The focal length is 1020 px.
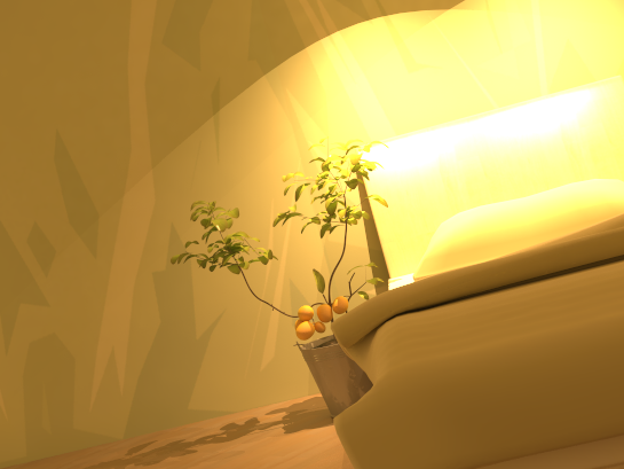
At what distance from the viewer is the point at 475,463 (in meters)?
1.67

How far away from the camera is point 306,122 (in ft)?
13.2

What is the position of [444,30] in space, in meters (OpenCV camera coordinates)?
(0.51, -0.79, 3.97)

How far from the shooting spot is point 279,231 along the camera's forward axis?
4.06m

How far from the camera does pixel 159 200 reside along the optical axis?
13.4 ft

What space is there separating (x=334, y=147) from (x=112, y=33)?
1020 millimetres

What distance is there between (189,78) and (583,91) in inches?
59.6

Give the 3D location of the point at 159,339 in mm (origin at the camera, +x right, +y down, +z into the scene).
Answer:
(-616, 426, 4108)

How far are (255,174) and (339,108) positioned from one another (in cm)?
42

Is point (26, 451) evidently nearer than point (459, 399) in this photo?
No

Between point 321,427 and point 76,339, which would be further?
point 76,339

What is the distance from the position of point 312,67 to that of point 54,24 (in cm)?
108

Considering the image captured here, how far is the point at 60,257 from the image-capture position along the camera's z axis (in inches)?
162

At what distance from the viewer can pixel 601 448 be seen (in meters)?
1.72

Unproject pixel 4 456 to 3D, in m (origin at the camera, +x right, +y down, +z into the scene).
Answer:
(-1.27, 0.92, 4.18)

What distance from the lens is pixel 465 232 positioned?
336 cm

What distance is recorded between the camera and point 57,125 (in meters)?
4.09

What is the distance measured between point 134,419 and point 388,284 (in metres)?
1.24

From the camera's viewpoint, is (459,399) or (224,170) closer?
(459,399)

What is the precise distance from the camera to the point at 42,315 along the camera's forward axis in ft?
13.6

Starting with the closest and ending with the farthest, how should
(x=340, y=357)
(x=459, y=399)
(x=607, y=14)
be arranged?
(x=459, y=399), (x=340, y=357), (x=607, y=14)

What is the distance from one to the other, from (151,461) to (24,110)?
1.53 m

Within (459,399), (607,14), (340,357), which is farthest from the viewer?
(607,14)
